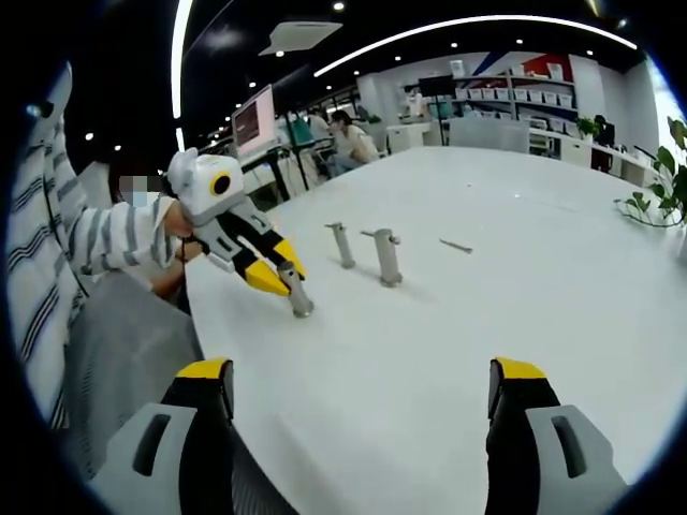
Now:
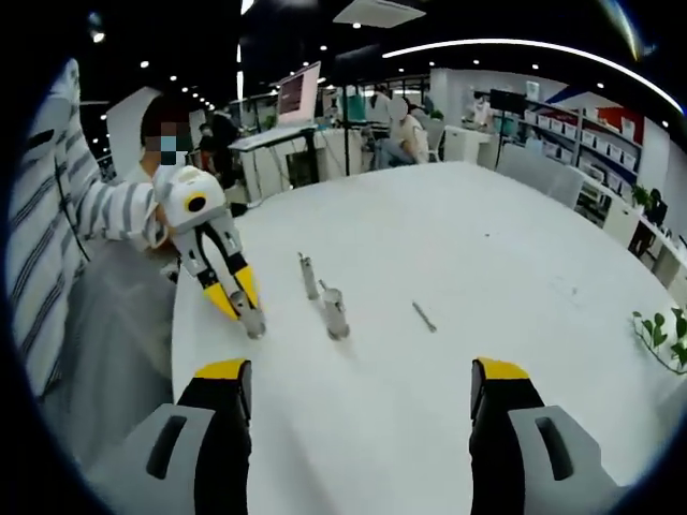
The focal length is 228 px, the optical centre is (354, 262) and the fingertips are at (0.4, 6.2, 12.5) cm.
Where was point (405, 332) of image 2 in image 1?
[447, 261]
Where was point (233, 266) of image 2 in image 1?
[269, 242]
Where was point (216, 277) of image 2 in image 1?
[254, 255]
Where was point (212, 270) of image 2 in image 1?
[247, 250]
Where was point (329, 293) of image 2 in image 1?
[377, 235]
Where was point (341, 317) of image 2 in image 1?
[394, 257]
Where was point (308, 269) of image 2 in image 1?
[342, 234]
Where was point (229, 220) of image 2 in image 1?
[251, 206]
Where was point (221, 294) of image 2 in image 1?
[265, 269]
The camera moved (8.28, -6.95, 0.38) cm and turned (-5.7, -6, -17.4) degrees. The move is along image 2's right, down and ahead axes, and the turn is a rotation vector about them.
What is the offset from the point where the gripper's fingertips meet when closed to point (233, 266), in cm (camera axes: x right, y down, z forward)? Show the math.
Same point in image 1: (269, 242)
Lens distortion: too large to triangulate
Depth by eye ≈ 23.4 cm
Right of the camera ≈ -13.8 cm
Down from the camera ≈ 0.5 cm
Offset = (right, down, depth) − fingertips = (-13.8, 0.5, 23.4) − (0.4, 6.2, 12.5) = (-14.2, -5.7, 10.9) cm
Would the fingertips close on that exact spot? no
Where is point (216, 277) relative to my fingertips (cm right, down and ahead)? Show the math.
Same point in image 1: (254, 255)
Lens distortion: too large to triangulate
Depth by eye ≈ 21.9 cm
Right of the camera ≈ -15.3 cm
Down from the camera ≈ 1.7 cm
Offset = (right, down, depth) − fingertips = (-15.3, 1.7, 21.9) − (0.4, 6.2, 12.5) = (-15.7, -4.5, 9.4) cm
Would the fingertips close on that exact spot? no
